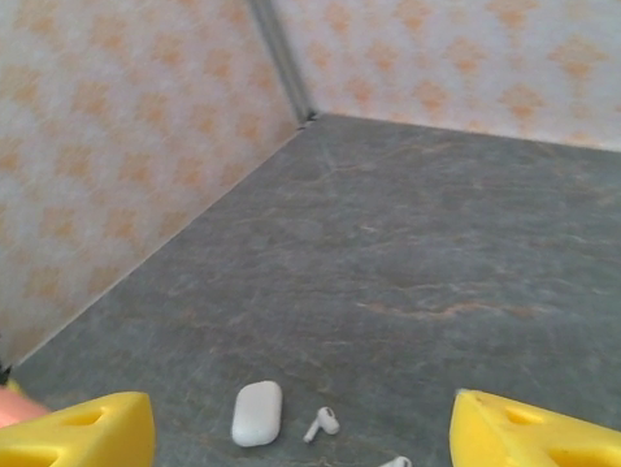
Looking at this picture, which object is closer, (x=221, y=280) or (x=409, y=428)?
(x=409, y=428)

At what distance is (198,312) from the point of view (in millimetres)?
622

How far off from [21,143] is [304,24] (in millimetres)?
478

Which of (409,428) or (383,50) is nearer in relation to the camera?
(409,428)

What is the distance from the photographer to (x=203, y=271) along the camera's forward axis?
68.2cm

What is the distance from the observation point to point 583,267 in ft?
1.548

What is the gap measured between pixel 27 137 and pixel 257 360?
1.493 ft

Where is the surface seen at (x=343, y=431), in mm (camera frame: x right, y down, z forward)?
(28, 167, 434)

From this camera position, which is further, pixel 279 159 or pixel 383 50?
pixel 279 159

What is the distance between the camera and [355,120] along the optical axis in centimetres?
85.6

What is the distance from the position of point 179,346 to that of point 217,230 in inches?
8.33

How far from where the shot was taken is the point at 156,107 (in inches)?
31.43

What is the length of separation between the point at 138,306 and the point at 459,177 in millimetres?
451

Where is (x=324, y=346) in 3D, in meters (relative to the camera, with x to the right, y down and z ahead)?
(0.013, 0.113, 0.510)

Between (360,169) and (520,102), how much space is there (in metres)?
0.227

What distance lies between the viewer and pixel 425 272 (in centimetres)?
53.7

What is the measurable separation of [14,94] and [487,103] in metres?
0.635

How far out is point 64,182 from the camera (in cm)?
73.3

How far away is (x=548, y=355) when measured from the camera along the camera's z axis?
1.377ft

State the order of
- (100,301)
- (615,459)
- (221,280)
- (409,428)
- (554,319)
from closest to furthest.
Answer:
1. (615,459)
2. (409,428)
3. (554,319)
4. (221,280)
5. (100,301)

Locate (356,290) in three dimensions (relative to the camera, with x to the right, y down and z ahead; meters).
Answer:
(0.050, 0.062, 0.552)

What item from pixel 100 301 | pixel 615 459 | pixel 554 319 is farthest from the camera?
pixel 100 301

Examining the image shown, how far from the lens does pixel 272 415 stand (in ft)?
1.480
